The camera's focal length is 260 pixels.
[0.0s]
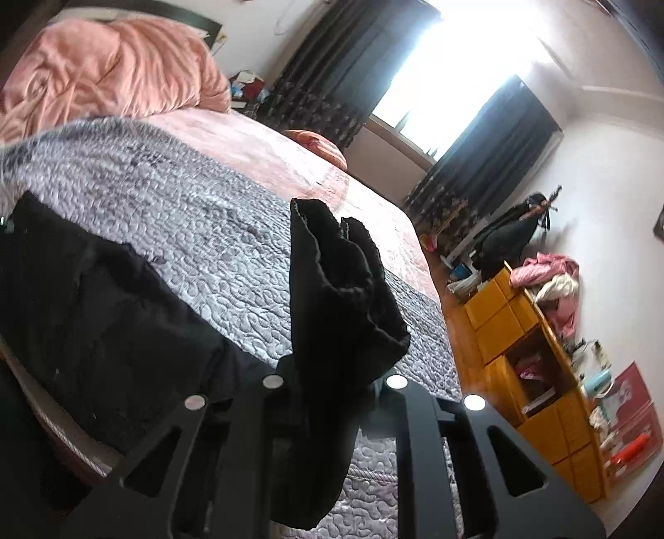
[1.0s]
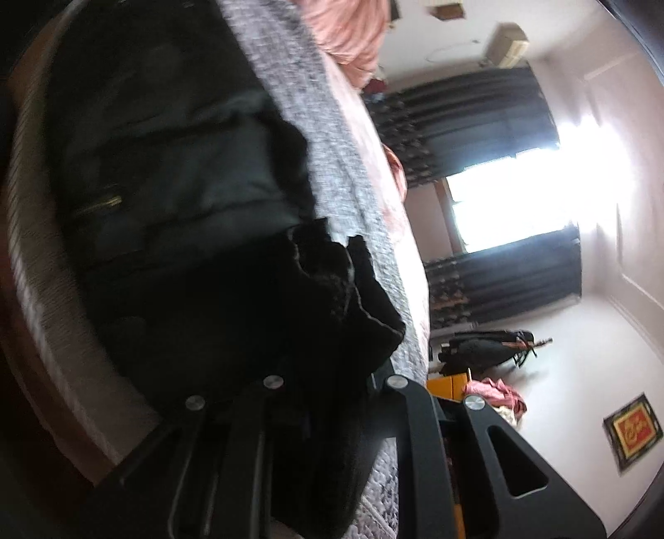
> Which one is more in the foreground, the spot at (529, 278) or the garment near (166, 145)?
The garment near (166, 145).
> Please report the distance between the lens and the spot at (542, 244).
Approximately 2.63 m.
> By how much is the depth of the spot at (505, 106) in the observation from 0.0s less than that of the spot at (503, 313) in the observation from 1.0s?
0.87 m.
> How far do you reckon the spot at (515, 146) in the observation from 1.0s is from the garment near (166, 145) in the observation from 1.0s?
Approximately 3.64 m.
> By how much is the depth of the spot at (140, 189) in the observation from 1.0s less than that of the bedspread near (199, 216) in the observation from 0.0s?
0.36 m.
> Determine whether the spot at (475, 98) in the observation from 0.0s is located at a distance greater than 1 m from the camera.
Yes.
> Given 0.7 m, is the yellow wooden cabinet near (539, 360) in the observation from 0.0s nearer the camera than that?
No.
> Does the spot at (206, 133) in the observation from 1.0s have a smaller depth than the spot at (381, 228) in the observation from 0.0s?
Yes.
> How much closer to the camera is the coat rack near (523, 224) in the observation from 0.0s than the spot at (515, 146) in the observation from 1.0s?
0.33 m.
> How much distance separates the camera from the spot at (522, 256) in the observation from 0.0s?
Approximately 2.13 m.
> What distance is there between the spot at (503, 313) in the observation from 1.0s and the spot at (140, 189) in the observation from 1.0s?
Approximately 4.03 m.
